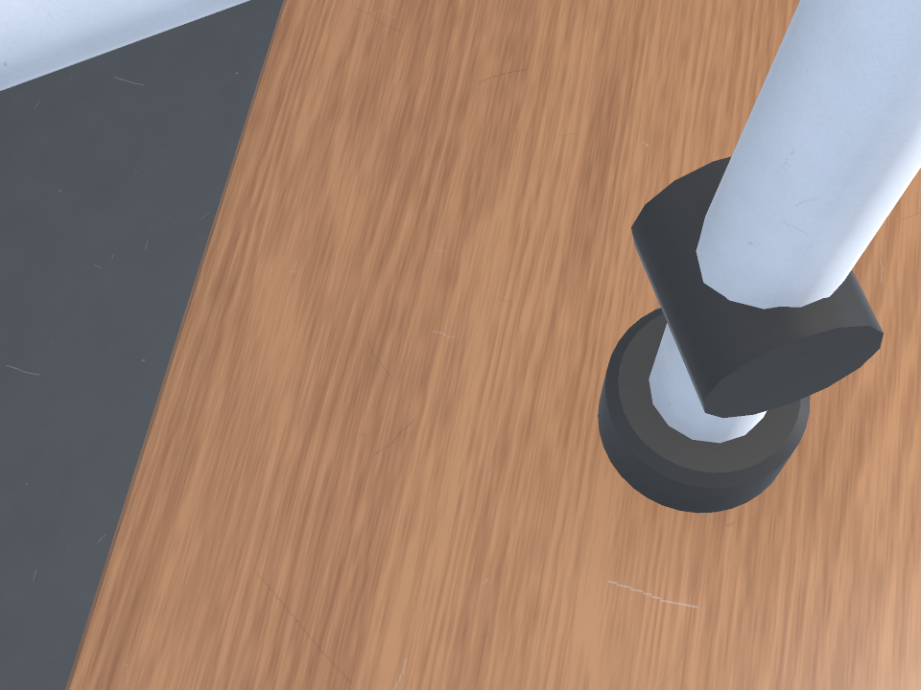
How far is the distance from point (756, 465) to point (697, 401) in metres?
0.039

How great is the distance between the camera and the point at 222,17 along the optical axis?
64.84 inches

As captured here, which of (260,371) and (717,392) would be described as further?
(260,371)

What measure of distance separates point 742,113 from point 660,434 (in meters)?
0.165

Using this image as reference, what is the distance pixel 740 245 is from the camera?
33.3 centimetres

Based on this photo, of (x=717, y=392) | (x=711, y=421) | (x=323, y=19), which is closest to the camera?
(x=717, y=392)

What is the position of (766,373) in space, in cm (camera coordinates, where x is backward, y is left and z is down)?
(-35.9, -8.4, 0.8)

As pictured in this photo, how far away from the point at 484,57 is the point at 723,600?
24.3 cm

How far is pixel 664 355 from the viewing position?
1.361ft

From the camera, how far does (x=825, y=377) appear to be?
37.8cm

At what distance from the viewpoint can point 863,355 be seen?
14.60 inches

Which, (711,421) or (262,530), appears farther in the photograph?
(262,530)

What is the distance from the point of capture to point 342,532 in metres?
0.460

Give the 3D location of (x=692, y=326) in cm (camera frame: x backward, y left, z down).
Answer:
(-36.2, -6.4, -0.5)

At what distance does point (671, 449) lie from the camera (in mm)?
435

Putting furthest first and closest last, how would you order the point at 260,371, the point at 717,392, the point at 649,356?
the point at 260,371 → the point at 649,356 → the point at 717,392

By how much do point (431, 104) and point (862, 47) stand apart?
0.296 m

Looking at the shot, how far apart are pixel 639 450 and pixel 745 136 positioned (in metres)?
0.150

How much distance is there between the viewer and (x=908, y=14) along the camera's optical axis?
245 mm

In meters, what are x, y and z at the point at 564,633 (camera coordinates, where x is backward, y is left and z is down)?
(-0.444, -0.035, 0.098)

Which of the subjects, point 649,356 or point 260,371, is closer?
point 649,356

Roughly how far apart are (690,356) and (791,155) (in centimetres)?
8.5

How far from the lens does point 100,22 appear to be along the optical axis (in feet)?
0.734
